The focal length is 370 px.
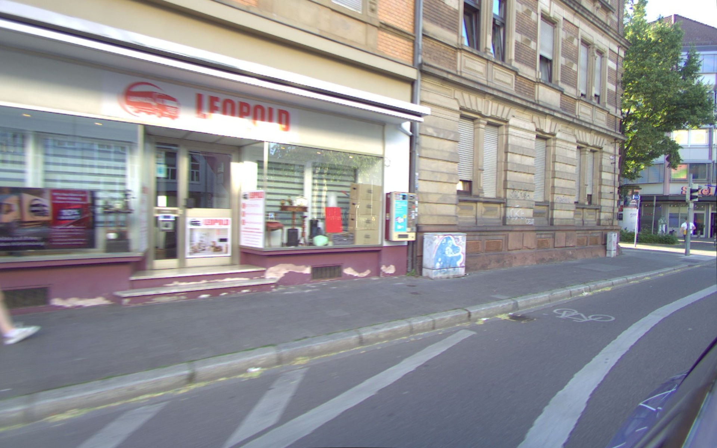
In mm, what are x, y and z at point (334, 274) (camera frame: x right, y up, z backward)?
(-413, -1127, -7942)

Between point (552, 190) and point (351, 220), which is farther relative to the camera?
point (552, 190)

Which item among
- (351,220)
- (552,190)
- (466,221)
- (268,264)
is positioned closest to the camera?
(268,264)

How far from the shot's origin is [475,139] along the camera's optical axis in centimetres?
1030

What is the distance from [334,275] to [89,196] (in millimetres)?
4525

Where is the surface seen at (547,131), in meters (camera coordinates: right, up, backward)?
(6.32, 2.77, -12.12)

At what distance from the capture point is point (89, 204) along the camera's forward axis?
5.36m

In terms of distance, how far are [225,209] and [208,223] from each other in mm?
403

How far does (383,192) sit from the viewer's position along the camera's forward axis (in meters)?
8.07

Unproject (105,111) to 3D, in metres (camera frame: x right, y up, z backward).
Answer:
(-3.46, 1.46, -5.17)

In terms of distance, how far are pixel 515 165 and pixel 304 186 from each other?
259 inches

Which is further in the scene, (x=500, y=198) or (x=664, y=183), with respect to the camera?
(x=664, y=183)

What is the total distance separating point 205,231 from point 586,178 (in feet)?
44.7

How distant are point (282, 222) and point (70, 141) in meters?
3.55

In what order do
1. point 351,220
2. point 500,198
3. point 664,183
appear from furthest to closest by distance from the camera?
point 664,183, point 500,198, point 351,220

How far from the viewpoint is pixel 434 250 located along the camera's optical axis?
27.3ft

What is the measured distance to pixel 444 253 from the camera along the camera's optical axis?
8468 mm

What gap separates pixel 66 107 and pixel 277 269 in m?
3.87

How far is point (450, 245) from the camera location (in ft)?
28.2

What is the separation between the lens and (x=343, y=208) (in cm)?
878

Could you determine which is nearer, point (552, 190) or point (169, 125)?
point (169, 125)

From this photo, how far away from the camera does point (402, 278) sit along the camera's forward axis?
26.0 ft

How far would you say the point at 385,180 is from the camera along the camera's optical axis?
802cm
